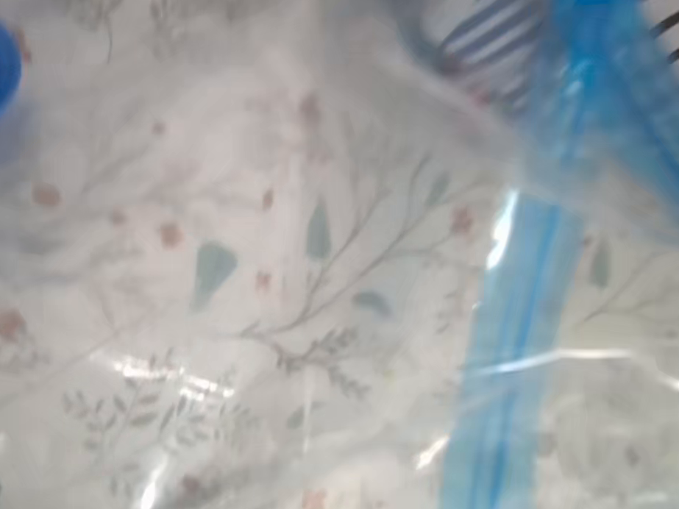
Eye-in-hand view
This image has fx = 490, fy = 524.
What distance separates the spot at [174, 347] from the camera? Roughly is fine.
The depth is 21 centimeters.
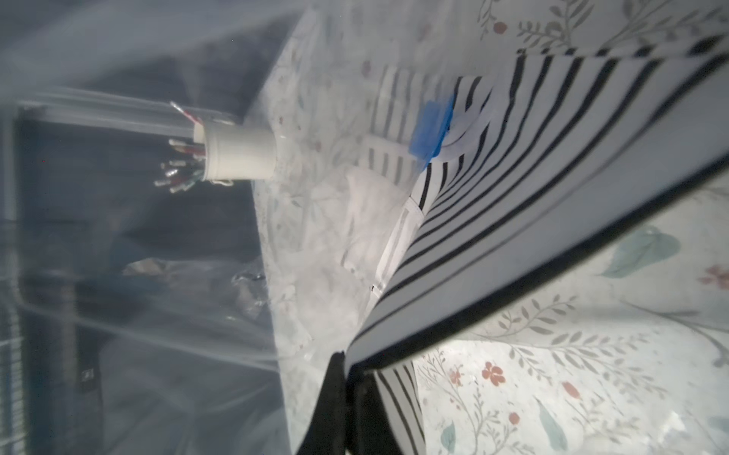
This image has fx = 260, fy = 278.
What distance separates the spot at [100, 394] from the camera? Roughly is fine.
The depth is 41 centimeters.
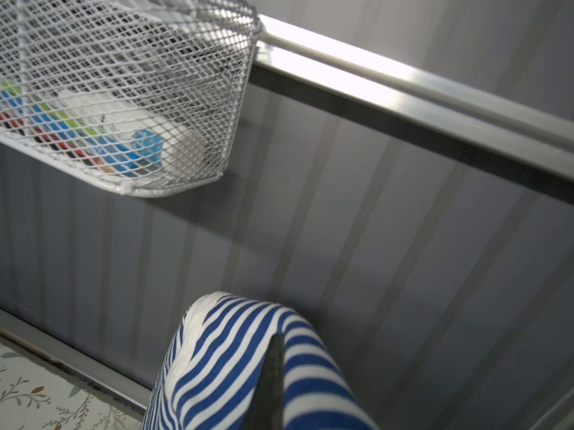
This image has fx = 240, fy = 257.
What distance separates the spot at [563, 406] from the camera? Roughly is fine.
The depth is 23 centimeters.
